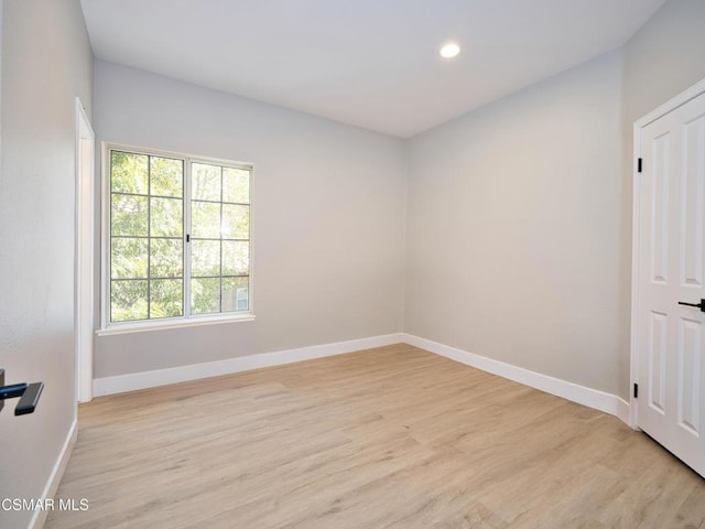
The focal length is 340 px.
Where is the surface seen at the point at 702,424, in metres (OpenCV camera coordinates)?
(1.94, 0.89, 1.89)

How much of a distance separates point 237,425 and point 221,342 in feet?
3.98

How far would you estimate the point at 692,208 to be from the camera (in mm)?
1989

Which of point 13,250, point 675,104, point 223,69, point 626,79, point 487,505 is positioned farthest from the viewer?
point 223,69

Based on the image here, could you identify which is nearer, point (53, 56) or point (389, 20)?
point (53, 56)

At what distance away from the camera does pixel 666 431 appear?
7.06 feet

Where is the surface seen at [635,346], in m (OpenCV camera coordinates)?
(2.05, 0.59, 2.46)

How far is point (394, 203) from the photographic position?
4.79 m

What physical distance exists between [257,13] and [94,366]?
3.11 meters

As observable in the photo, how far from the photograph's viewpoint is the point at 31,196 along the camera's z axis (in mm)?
1470

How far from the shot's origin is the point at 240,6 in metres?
2.31

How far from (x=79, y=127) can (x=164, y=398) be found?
2202mm

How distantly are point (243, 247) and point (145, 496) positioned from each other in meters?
2.44

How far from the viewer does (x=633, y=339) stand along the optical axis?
8.12 feet

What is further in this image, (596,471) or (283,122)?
(283,122)

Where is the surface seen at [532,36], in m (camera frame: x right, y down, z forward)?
(1.36, -1.72, 2.58)

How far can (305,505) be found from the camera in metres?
1.71

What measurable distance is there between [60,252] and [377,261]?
11.1 feet

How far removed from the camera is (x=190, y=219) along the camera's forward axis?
3447 mm

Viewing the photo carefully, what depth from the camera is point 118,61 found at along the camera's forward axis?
117 inches

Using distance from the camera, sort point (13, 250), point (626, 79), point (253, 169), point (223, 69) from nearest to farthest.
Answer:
point (13, 250) → point (626, 79) → point (223, 69) → point (253, 169)

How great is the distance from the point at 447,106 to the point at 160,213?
3.22m
